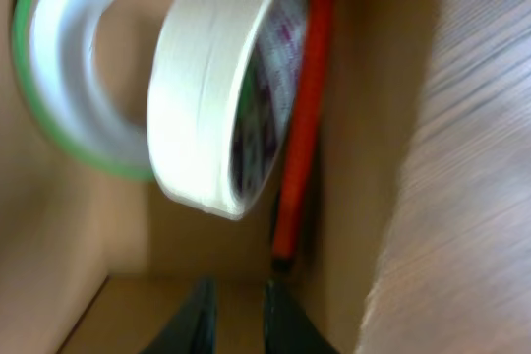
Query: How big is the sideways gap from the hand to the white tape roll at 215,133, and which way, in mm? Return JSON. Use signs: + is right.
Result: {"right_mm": -7}
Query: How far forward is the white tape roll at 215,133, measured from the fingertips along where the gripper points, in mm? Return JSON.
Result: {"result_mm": 21}
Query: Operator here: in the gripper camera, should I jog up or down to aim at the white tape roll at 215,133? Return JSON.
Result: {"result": "up"}
